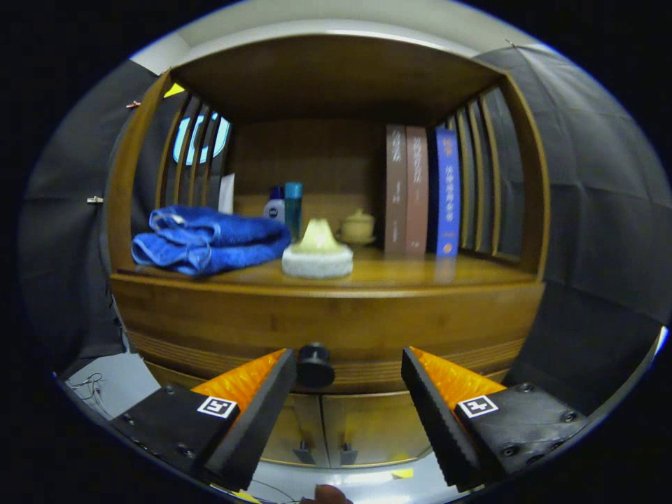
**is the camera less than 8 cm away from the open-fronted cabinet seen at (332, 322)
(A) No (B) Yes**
A

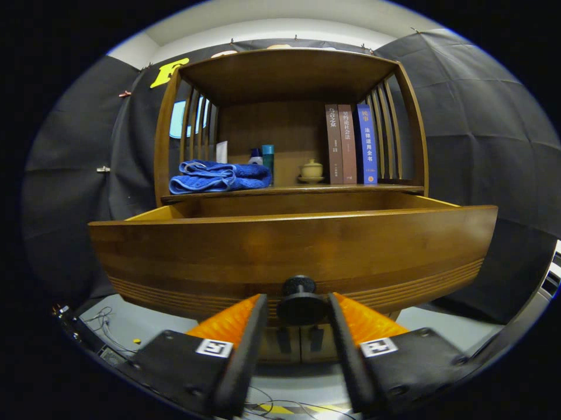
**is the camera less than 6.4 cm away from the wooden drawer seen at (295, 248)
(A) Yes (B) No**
B

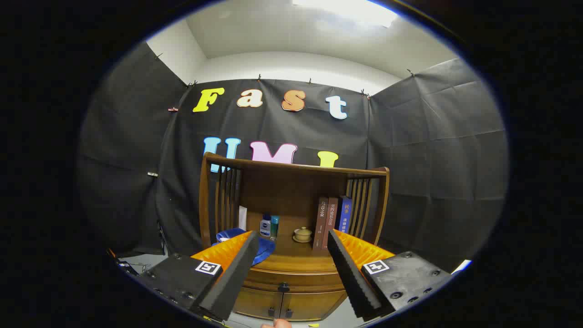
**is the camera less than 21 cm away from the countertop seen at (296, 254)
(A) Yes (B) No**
B

